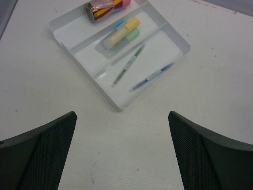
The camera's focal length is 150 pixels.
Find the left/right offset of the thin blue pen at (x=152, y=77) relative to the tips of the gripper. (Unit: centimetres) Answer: Right by 7.0 cm.
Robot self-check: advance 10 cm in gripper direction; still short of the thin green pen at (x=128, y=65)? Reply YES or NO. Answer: YES.
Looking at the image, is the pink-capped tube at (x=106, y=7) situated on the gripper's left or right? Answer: Left.
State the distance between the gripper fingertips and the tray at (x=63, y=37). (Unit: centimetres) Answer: 32.2 cm.
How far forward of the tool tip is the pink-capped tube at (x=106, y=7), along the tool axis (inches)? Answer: 13.3 in.
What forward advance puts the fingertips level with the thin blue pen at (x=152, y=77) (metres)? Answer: 0.222 m.
